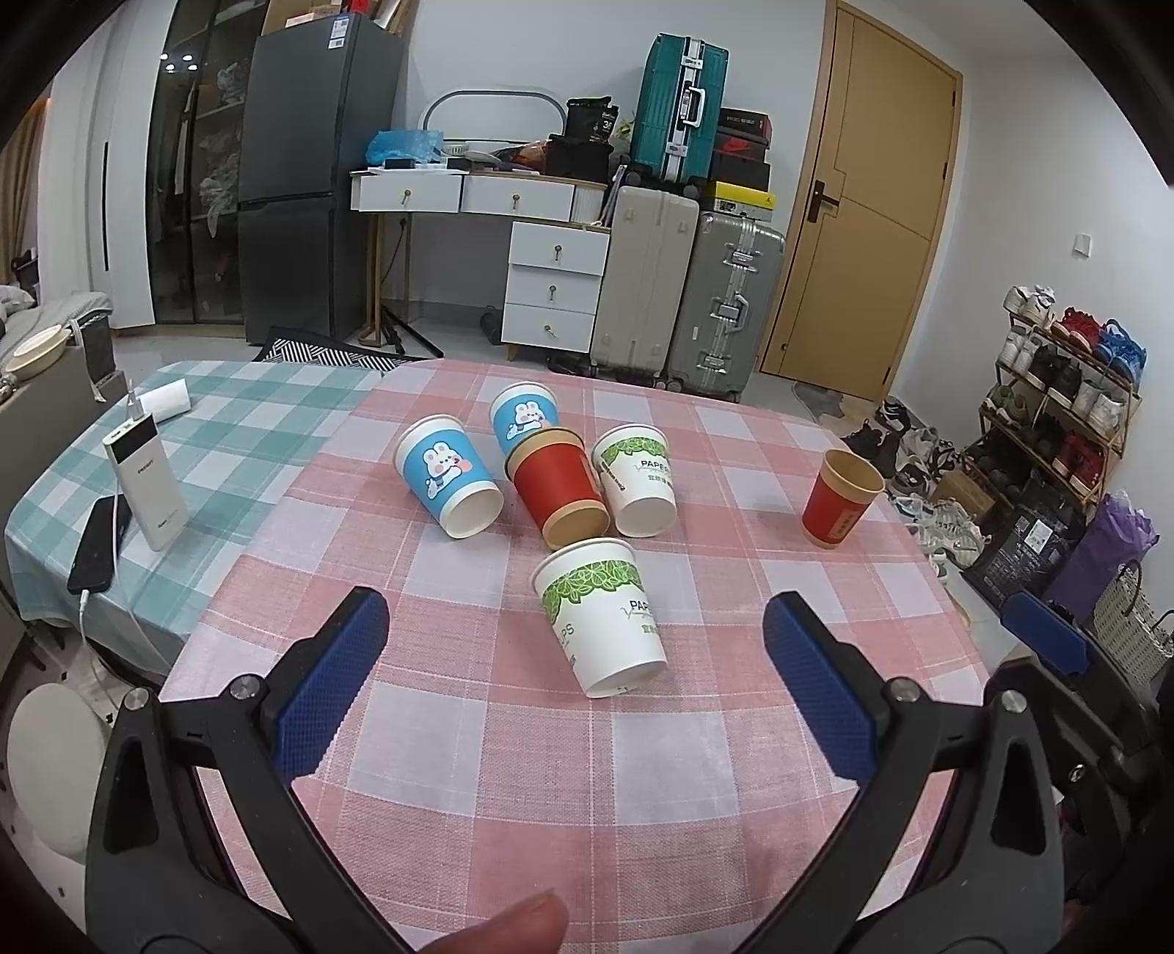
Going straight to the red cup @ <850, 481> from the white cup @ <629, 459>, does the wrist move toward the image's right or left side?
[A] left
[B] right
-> B
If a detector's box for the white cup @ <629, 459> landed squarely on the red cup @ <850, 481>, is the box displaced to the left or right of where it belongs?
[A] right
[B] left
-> A
